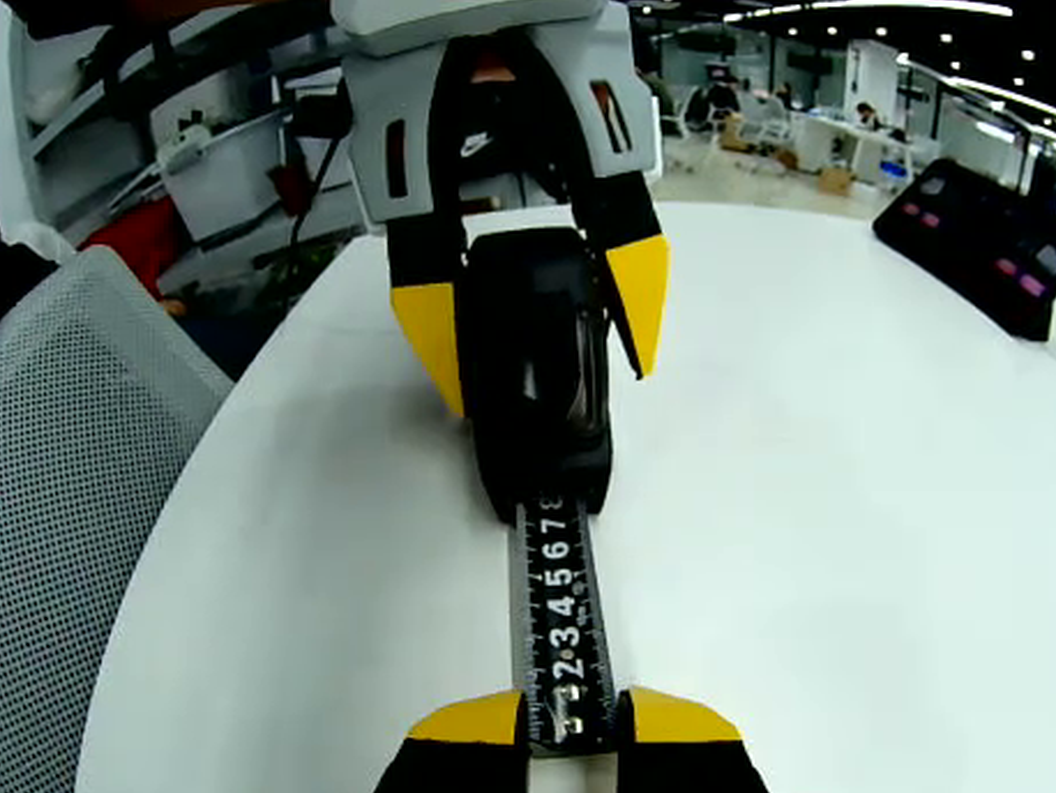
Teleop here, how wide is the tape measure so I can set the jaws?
About 23 mm.

